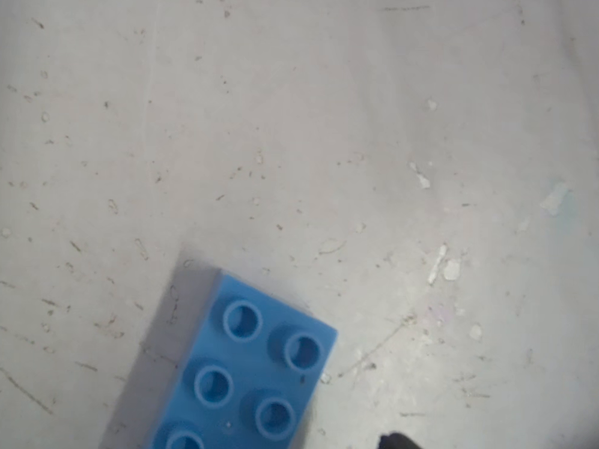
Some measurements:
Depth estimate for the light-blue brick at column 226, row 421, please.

10.1 centimeters.

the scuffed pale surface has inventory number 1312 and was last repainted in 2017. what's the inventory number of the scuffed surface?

its inventory number is 1312.

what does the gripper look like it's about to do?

probably pick up a toy brick

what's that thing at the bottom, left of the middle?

it's a blue toy building brick with hollow round studs on top.

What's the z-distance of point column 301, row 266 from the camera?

12.5 centimeters.

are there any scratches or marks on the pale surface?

yes, quite a few

